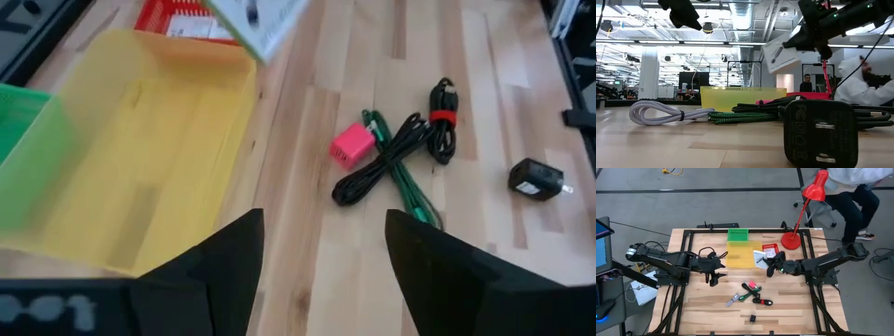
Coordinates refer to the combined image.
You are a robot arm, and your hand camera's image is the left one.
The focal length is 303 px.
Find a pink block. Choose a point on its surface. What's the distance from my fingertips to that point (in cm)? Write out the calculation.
Where the fingertips would meet: pixel (327, 224), depth ≈ 11.0 cm
Pink block: pixel (351, 145), depth ≈ 33.1 cm
Forward = object depth - fingertip depth = 33.1 - 11.0 = 22.1 cm
Right of the fingertips ≈ 4.6 cm
Down from the fingertips ≈ -4.7 cm
Straight-line distance = √(forward² + right² + down²) = √(22.1² + 4.6² + (-4.7)²) = 23.1 cm
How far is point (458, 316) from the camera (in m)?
0.07
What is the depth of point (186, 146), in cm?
35.7
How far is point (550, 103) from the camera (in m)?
0.42
